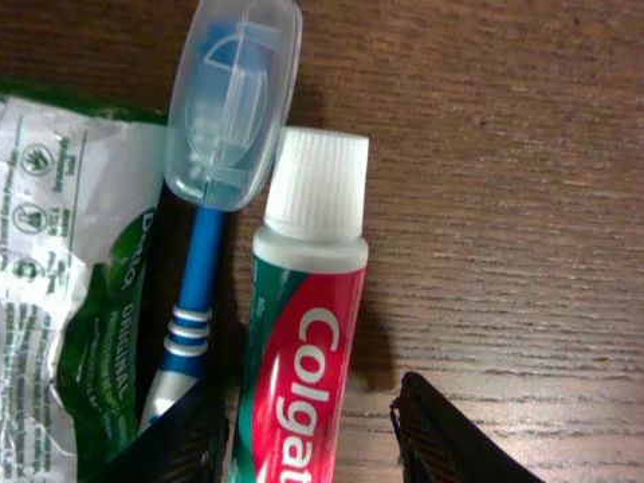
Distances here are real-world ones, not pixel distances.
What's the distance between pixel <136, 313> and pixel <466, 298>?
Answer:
7.0 centimetres
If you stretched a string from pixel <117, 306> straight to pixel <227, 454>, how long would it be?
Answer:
4.8 centimetres
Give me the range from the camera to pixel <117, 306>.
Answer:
7.7 centimetres
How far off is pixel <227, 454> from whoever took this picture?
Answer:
10.2 centimetres
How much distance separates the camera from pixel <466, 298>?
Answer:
9.8 centimetres
